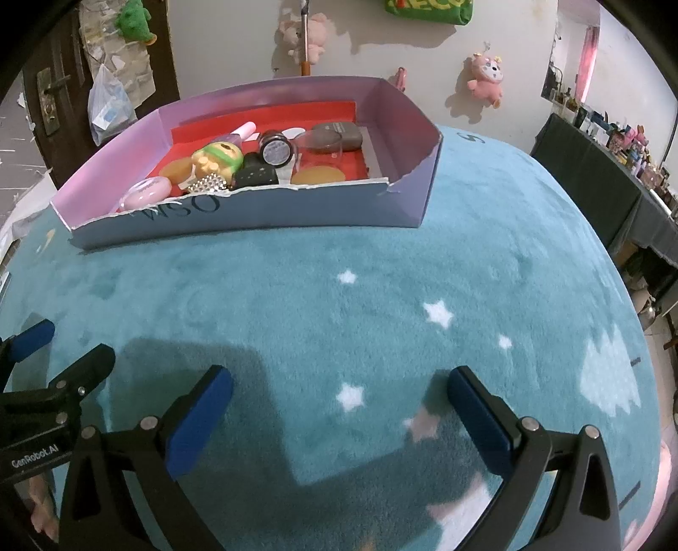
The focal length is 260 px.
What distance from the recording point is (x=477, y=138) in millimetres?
297

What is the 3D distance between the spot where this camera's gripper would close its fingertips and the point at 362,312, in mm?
29

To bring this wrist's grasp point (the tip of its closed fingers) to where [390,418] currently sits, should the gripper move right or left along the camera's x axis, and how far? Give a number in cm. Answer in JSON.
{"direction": "right", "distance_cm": 2.1}

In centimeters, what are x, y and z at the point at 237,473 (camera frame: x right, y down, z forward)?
(-4.4, 7.7, 8.5)

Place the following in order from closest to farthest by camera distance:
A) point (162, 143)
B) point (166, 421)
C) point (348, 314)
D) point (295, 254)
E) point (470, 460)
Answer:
1. point (166, 421)
2. point (470, 460)
3. point (348, 314)
4. point (295, 254)
5. point (162, 143)

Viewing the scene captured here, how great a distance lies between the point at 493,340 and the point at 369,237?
0.097 metres

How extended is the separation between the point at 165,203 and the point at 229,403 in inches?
4.74

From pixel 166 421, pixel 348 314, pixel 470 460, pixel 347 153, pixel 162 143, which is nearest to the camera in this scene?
pixel 166 421

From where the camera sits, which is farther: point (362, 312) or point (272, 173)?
point (272, 173)

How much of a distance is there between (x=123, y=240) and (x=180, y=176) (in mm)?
88

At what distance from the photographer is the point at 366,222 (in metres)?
0.161

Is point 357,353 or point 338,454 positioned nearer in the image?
point 338,454

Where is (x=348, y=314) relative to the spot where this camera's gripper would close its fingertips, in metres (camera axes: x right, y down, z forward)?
(0.003, -0.026, 0.001)

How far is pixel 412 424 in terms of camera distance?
9.9cm

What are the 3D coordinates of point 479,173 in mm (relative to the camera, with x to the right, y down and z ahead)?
(147, -126, 224)

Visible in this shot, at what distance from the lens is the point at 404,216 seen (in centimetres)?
15.6

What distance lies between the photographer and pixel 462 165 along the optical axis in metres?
0.232

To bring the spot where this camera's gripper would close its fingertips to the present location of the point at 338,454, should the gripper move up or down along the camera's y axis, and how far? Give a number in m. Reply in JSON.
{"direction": "down", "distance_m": 0.030}

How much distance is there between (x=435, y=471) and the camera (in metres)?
0.086

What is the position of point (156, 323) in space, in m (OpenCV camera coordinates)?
(-0.107, 0.017, 0.124)

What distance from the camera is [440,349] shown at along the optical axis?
0.119 meters

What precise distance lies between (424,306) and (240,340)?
0.096m

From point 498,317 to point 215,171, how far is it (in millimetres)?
229

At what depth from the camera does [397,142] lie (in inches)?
7.86

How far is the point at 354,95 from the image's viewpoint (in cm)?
25.5

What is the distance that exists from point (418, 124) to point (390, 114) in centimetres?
10.1

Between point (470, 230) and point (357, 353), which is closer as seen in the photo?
point (357, 353)
